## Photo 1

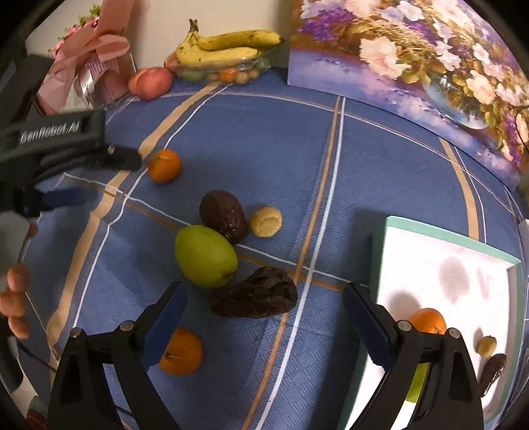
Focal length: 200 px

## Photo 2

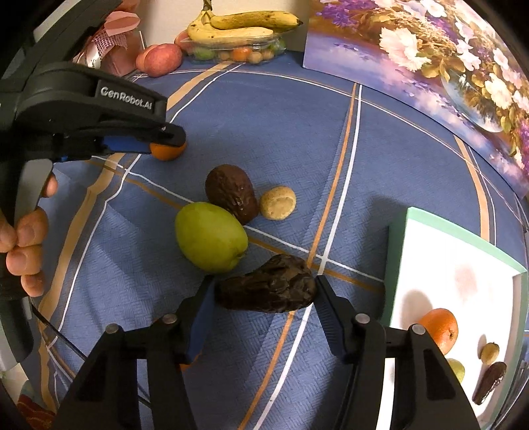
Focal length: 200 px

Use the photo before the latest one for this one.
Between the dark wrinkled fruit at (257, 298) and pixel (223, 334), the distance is 4.7 centimeters.
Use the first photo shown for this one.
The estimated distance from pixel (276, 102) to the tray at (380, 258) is 24.4 centimeters.
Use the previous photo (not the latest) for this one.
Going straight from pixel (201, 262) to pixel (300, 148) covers 15.6 centimeters.
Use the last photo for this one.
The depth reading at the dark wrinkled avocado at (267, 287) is 9.3 centimeters.
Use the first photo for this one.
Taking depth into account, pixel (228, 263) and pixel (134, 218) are 12.0 centimeters apart.
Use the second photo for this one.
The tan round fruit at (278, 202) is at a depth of 13.3 centimeters.
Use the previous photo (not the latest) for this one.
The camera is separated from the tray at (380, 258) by 12.3 centimeters.
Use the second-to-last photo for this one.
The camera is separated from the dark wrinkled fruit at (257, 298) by 11.1 centimeters.
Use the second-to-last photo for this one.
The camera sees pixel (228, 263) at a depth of 12.8 centimeters.
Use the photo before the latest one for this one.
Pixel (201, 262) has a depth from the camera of 12.4 centimeters.
